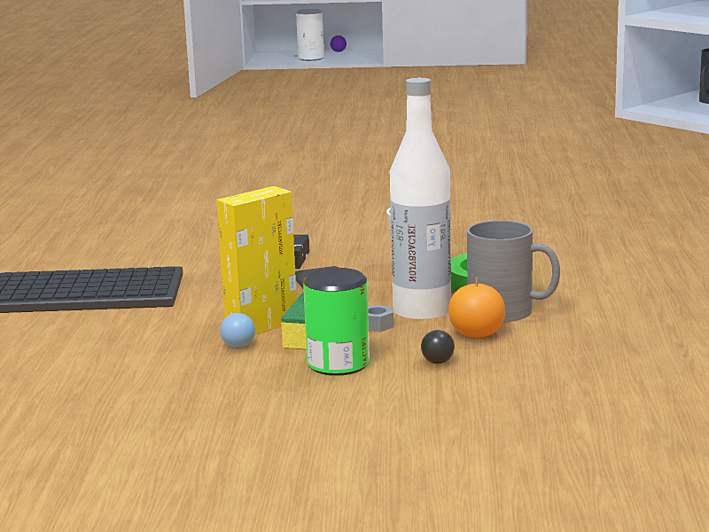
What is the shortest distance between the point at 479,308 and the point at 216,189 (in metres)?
0.841

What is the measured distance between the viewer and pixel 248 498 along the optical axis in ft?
4.360

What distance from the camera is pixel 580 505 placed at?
1296mm

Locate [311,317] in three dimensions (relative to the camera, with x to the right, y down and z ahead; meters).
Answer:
(-0.049, 0.060, 1.591)

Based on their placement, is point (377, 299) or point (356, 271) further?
point (377, 299)

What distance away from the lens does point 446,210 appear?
174.0cm

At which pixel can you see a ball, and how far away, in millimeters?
(437, 347), 1606 millimeters

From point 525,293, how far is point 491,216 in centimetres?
44.9

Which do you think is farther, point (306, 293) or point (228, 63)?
point (228, 63)

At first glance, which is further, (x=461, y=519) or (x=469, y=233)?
(x=469, y=233)

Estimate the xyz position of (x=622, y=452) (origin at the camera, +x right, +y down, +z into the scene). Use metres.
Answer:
(0.271, 0.188, 1.397)

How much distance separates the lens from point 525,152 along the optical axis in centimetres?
256.8

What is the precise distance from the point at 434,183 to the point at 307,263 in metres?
0.338

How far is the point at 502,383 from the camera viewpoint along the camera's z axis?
5.147ft

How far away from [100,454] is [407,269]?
499 mm

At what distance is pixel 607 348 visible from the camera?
65.19 inches

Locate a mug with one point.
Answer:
(508,264)

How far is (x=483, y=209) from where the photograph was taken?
222.3 cm

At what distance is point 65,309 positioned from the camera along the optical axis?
1.836 m
